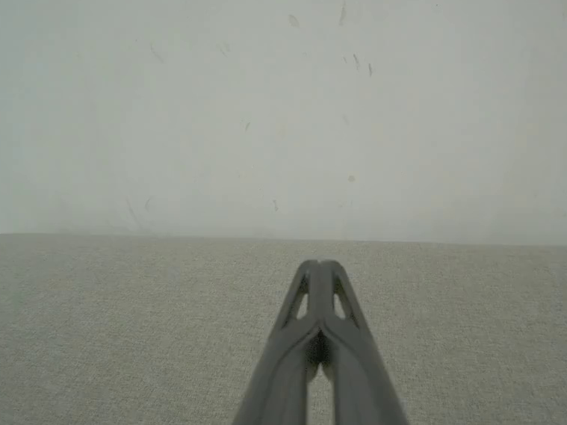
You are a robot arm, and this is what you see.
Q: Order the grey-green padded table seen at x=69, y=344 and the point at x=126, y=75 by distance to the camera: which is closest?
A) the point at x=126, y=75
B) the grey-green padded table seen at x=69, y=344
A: B)
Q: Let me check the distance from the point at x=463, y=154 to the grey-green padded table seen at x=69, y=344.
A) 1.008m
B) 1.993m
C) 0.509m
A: C)
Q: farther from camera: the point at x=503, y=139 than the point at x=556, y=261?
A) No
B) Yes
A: B)
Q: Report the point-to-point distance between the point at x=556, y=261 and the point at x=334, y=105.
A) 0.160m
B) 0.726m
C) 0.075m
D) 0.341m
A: D)
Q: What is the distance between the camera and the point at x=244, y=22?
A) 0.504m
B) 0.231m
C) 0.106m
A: A)
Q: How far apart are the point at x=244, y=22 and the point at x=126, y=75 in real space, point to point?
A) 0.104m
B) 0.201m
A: B)
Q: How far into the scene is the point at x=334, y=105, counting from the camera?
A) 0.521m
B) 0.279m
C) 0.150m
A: A)
